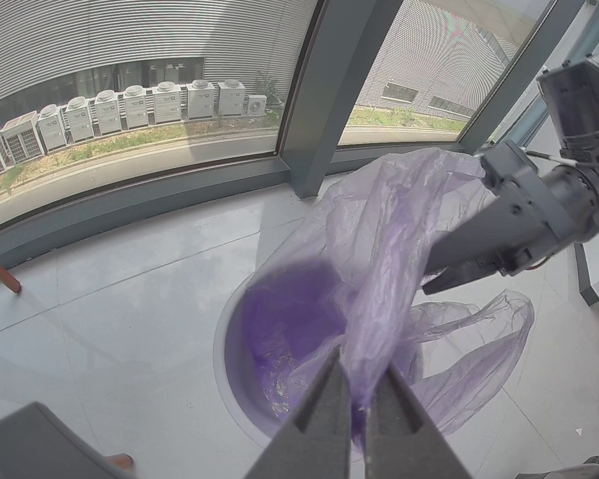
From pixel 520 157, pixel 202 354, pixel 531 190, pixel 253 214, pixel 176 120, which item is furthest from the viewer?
pixel 253 214

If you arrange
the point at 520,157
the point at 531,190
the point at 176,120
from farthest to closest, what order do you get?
the point at 176,120 → the point at 520,157 → the point at 531,190

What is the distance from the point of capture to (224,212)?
598 millimetres

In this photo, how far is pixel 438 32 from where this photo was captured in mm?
549

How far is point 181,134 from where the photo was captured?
512mm

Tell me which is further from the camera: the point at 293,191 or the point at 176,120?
the point at 293,191

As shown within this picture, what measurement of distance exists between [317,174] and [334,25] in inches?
14.53

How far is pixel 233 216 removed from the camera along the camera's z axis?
597 millimetres

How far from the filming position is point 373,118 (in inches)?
31.85

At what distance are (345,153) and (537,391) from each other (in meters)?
1.084

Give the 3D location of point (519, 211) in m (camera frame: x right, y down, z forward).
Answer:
(0.120, -0.014, 0.092)

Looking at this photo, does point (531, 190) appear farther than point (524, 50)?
No

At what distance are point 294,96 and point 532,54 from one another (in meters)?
1.645

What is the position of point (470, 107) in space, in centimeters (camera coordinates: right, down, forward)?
(103.8, -83.7, 106.9)

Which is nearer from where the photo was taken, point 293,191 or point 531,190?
point 531,190

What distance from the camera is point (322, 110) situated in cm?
47.9

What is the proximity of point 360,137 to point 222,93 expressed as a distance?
579 mm

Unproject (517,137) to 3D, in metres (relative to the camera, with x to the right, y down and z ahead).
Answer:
(1.914, -0.929, 1.399)

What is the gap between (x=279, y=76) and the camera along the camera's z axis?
502 millimetres

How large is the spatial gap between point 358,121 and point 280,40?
0.454m

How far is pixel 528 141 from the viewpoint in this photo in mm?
1356

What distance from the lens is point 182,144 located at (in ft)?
1.751

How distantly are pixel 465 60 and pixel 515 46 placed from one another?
0.597 m
